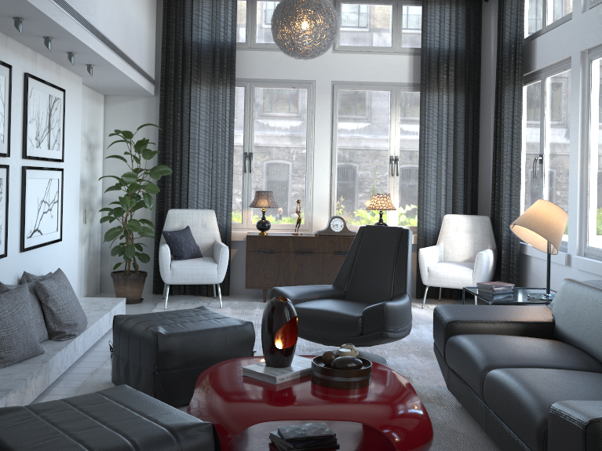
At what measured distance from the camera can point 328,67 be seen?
6668mm

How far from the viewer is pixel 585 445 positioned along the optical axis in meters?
2.05

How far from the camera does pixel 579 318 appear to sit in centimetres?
339

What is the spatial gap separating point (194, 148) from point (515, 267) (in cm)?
309

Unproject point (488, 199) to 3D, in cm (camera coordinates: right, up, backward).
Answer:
(184, 26, -682)

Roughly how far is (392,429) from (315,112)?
15.0 ft

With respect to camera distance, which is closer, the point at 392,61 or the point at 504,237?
the point at 504,237

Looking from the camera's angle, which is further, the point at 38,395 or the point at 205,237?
the point at 205,237

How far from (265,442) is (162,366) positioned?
2.22 feet

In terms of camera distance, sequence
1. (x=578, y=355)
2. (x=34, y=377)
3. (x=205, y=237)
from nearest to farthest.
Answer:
(x=578, y=355), (x=34, y=377), (x=205, y=237)

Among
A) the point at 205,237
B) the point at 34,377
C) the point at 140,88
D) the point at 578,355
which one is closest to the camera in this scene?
the point at 578,355

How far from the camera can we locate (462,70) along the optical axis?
6626mm

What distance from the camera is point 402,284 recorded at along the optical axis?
14.3 feet

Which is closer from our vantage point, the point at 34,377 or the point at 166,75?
the point at 34,377

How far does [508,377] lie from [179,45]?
4765 mm

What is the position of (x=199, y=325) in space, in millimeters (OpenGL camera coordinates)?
(-506, -500, -3513)

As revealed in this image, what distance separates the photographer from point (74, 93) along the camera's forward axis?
5.25 metres

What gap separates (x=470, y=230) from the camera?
6.46 metres

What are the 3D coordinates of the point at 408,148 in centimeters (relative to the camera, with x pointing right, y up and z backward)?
(105, 75, -678)

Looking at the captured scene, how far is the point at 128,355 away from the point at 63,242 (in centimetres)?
187

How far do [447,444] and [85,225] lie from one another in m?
4.12

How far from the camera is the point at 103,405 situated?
2.25 metres

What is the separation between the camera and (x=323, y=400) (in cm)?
260
